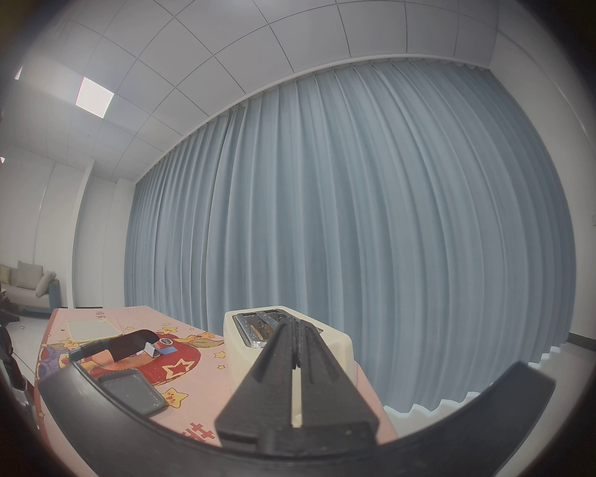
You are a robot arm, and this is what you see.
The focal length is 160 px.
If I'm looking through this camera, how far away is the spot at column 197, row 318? The camera is separated from the spot at column 197, row 318 by 1.178 meters.
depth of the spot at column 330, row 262 The spot at column 330, row 262 sits 0.930 meters from the camera.
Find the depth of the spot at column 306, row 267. From where the picture was taken, the spot at column 306, row 267 is about 0.944 meters away.
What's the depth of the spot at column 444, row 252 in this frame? From the viewpoint of this photo, the spot at column 444, row 252 is 0.695 meters away.
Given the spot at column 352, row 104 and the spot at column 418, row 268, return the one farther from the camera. Checking the spot at column 352, row 104 against the spot at column 418, row 268, the farther from the camera turns out to be the spot at column 352, row 104.
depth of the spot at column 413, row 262 The spot at column 413, row 262 is at a depth of 0.763 meters.
